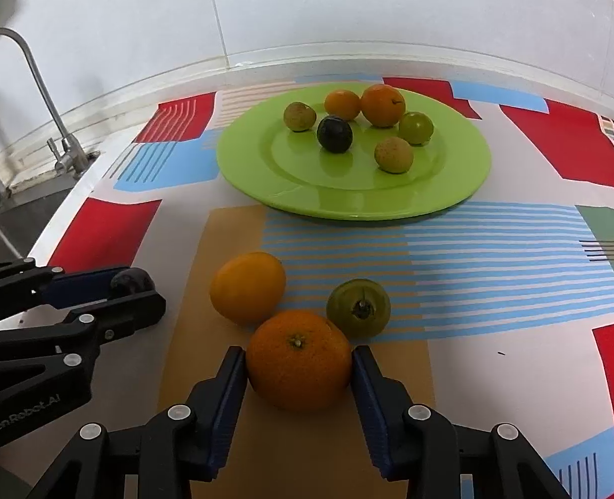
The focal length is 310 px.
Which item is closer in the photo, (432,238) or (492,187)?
(432,238)

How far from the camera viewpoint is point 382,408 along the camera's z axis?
0.074 metres

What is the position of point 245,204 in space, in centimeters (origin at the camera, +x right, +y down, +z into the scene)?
(-4.2, -3.1, 20.8)

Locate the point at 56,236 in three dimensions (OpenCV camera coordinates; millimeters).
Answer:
(-238, -18, 223)

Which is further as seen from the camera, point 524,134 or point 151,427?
point 524,134

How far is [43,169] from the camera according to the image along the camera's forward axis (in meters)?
0.368

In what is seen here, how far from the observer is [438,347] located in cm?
12.8

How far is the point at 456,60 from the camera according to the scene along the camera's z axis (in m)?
0.303

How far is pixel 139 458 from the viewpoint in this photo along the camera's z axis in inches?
1.97

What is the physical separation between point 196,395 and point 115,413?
8.3cm

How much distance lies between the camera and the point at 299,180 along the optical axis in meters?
0.211

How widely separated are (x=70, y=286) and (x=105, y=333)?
0.144 ft

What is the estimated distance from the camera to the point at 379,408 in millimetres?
74

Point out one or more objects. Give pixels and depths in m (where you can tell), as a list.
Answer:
- faucet [42, 87]
- green plate [454, 192]: 0.172 m
- colourful patterned mat [519, 247]: 0.161 m

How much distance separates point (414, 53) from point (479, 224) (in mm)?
262

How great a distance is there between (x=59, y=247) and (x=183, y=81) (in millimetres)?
265

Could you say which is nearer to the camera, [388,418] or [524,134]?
[388,418]

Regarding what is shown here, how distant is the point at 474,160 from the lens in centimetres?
19.5
